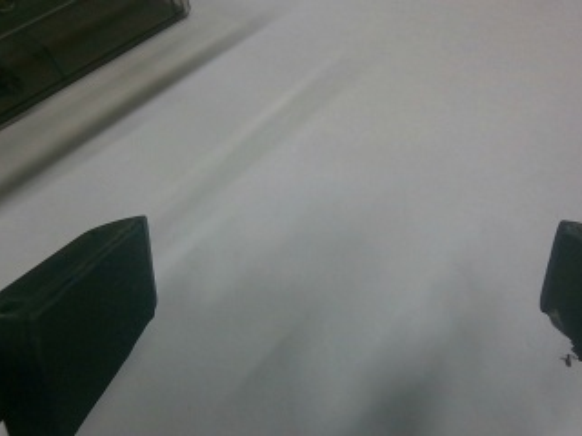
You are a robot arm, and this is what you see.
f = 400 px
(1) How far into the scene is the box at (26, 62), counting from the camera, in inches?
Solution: 7.4 in
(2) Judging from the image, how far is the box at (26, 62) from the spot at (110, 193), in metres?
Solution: 0.079 m
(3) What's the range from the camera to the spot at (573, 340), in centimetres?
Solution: 7.6 cm
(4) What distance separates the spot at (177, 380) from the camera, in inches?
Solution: 5.1 in
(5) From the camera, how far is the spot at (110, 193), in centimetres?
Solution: 17.2 cm
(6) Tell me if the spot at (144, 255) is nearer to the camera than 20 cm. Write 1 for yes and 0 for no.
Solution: 1
